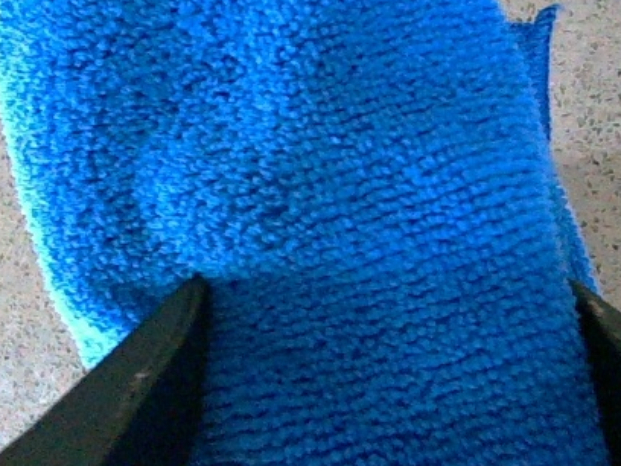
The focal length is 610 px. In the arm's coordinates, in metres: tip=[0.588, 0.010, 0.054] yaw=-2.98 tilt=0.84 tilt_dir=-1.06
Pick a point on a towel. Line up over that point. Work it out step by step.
Towel: at (291, 183)
Going straight down, the gripper lands at: (375, 304)
Error right in the picture: about -0.007 m
Error up in the picture: about 0.016 m
Picture right, in the arm's axes = (cos(yaw), sin(yaw)) = (cos(-2.98), sin(-2.98)) = (-0.987, -0.161)
Picture up, in the arm's axes = (-sin(yaw), cos(yaw)) = (0.161, -0.987)
Move = error right * picture right + error up * picture up = -0.007 * (-0.987, -0.161) + 0.016 * (0.161, -0.987) = (0.009, -0.015) m
Target = tip + move = (0.588, 0.010) + (0.009, -0.015) = (0.597, -0.005) m
Distance to move = sqrt(0.009^2 + (-0.015)^2) = 0.017 m
Lined up to begin with (within 0.02 m)? 0.017 < 0.02, so yes
